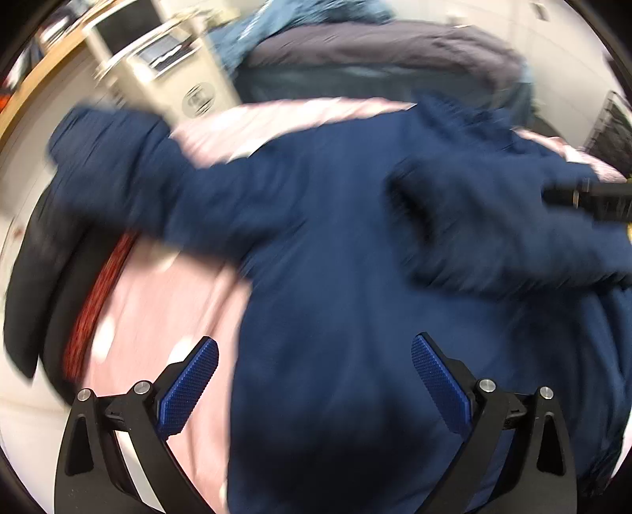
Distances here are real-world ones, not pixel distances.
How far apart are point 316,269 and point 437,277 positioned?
117 millimetres

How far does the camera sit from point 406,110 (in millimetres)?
312

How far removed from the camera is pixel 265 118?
1.347 feet

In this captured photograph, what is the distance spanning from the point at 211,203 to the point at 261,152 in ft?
0.435

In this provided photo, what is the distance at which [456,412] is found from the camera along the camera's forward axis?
6.3cm

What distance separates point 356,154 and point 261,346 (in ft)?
0.809

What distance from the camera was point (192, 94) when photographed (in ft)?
2.528

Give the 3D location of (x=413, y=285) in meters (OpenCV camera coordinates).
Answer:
(0.090, 0.018, 0.212)

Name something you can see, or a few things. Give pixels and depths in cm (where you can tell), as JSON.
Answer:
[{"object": "large navy blue jacket", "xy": [335, 237], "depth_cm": 23.7}, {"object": "white cabinet", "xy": [177, 71]}, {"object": "pink sheet", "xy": [158, 324], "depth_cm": 27.4}]

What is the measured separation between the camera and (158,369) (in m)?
0.248

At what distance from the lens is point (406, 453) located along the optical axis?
5.80 inches

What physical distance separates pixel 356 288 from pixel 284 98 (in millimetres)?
1268

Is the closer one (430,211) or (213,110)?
(430,211)

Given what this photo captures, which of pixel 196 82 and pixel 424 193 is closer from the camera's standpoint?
pixel 424 193

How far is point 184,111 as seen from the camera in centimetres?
79.7

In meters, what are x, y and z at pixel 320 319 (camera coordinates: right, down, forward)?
(0.004, 0.046, 0.207)

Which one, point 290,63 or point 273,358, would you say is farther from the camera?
point 290,63

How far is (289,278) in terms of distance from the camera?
22.1 centimetres
